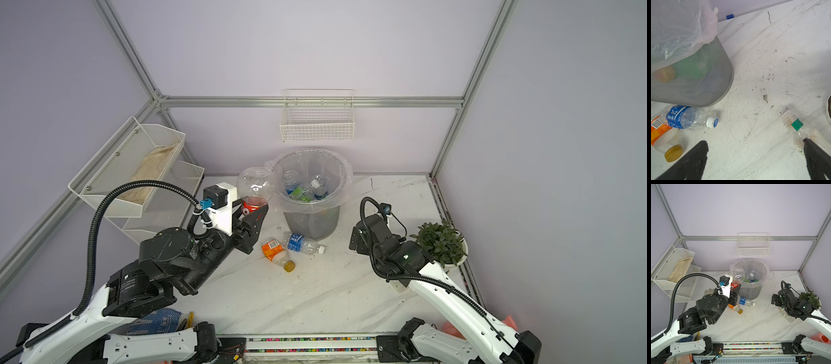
<question>Must the jaws be moved left so they line up with the orange-labelled bottle at (660, 133)? Yes or no?</question>
<answer>Yes</answer>
<question>How much farther forward along the gripper's axis is the orange-labelled bottle at (660, 133) than the fingertips, in inches? Write numbers in words.</question>
<answer>Six inches</answer>
<question>What is the forward (approach-axis) distance from the jaw tips to the blue-labelled bottle at (686, 117), in inches? Write numbers in words.</question>
<answer>Six inches</answer>
<question>On which side, left or right, of the fingers is the blue-labelled bottle at (686, 117)?</question>
<answer>Left</answer>
